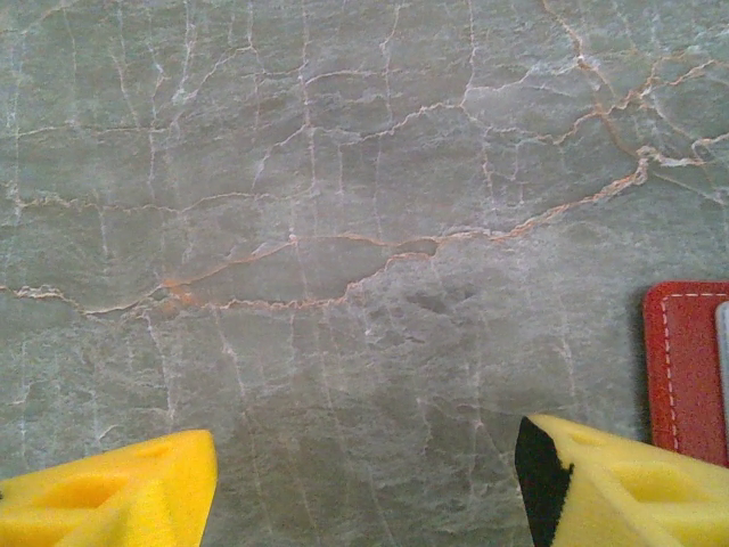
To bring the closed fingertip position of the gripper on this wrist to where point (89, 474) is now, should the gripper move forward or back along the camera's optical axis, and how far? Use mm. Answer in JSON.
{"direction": "back", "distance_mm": 22}

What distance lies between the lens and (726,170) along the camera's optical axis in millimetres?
104

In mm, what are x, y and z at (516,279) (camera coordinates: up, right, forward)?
(-1, 38, 108)

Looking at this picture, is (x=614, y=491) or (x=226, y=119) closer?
(x=614, y=491)

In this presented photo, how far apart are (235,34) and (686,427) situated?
15.0 cm

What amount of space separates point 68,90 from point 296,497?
133mm

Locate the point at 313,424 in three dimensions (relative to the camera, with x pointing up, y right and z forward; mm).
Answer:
(-37, -11, 111)

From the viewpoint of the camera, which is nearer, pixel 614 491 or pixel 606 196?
pixel 614 491

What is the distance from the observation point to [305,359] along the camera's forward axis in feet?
0.37

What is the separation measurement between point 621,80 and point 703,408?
3.10 inches

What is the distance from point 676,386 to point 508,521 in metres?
0.05

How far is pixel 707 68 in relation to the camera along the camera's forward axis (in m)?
0.11

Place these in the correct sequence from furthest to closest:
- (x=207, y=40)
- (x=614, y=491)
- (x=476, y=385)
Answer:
1. (x=207, y=40)
2. (x=476, y=385)
3. (x=614, y=491)

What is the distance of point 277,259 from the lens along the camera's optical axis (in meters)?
0.12

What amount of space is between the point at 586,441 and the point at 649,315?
0.04 m

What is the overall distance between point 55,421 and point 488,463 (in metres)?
0.12

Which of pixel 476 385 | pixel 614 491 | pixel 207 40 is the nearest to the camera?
pixel 614 491

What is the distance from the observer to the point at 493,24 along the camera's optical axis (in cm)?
11.7

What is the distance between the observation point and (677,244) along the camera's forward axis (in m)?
0.10

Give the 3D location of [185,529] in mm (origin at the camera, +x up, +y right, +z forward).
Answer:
(-46, -31, 80)

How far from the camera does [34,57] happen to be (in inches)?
5.36

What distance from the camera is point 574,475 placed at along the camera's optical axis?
0.07 metres

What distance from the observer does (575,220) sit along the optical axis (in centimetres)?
10.8

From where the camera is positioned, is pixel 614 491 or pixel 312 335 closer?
pixel 614 491

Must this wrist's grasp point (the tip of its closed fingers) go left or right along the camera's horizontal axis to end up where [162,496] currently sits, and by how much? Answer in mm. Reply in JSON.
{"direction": "left", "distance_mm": 33}

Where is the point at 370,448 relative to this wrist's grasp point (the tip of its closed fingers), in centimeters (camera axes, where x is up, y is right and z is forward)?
(-0.8, 0.2, 1.5)

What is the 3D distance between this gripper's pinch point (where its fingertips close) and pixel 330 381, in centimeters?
2.2
